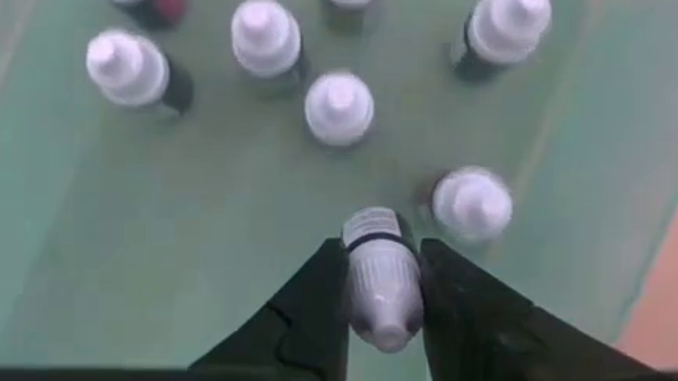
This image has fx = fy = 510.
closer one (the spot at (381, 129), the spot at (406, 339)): The spot at (406, 339)
